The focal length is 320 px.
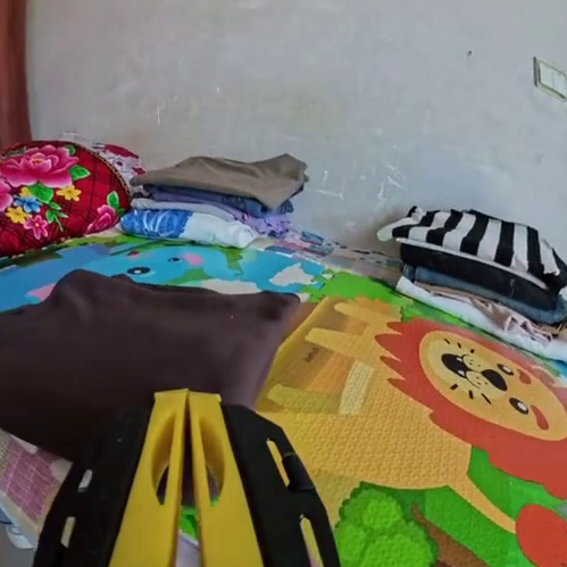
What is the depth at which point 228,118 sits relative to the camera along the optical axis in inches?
48.98

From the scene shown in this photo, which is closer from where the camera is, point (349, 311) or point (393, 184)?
point (349, 311)

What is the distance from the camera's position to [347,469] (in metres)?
0.26

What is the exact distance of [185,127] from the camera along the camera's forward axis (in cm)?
130.5

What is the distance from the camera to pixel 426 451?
297mm

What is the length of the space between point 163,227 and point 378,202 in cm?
73.5

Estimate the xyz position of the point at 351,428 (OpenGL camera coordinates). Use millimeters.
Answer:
(77, -144, -315)

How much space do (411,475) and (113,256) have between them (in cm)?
84.1

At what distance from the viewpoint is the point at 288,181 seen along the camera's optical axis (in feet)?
3.63

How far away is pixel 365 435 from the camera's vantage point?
30.8 centimetres

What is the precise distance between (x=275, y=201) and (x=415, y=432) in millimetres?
755

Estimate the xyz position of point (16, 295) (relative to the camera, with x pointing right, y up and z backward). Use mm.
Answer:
(-541, 17, -523)

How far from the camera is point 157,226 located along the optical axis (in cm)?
97.8

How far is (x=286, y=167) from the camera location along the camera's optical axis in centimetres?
115.8

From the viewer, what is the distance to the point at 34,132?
1.54m

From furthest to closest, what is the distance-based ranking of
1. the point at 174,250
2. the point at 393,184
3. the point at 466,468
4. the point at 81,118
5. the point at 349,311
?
1. the point at 81,118
2. the point at 393,184
3. the point at 174,250
4. the point at 349,311
5. the point at 466,468

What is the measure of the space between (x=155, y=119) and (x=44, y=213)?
700 mm

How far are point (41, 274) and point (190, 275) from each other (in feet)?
1.22

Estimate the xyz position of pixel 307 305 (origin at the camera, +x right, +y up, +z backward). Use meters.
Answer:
(0.044, -0.038, -0.620)

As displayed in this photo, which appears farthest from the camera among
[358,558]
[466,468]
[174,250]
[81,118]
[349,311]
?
[81,118]

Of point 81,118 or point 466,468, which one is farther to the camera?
point 81,118

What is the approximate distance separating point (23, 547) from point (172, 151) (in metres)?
1.60
